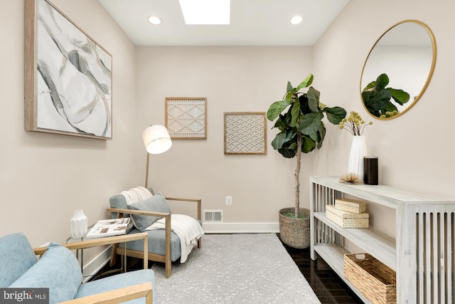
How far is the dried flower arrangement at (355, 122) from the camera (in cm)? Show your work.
Endpoints: (342, 120), (363, 133)
Real size ≈ 23.0 cm
Size in pixels = sqrt((363 - 342)^2 + (133 - 120)^2) = 25 px
Focal length ≈ 200 px
Distance from the camera = focal length * real size / size in pixels = 200 * 23.0 / 25 = 184.0 cm
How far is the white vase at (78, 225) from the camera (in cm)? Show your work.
Endpoints: (78, 209), (78, 238)
Real size ≈ 23.1 cm
Size in pixels = 238 - 209 = 29 px
Distance from the camera = focal length * real size / size in pixels = 200 * 23.1 / 29 = 159.3 cm
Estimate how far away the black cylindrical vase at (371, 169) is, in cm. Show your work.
Endpoints: (370, 156), (370, 185)
Real size ≈ 23.3 cm
Size in pixels = 185 - 156 = 29 px
Distance from the camera = focal length * real size / size in pixels = 200 * 23.3 / 29 = 160.7 cm
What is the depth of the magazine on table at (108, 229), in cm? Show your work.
Endpoints: (89, 230), (132, 226)
Real size ≈ 36.6 cm
Size in pixels = sqrt((132 - 89)^2 + (230 - 226)^2) = 43 px
Distance from the camera = focal length * real size / size in pixels = 200 * 36.6 / 43 = 170.2 cm
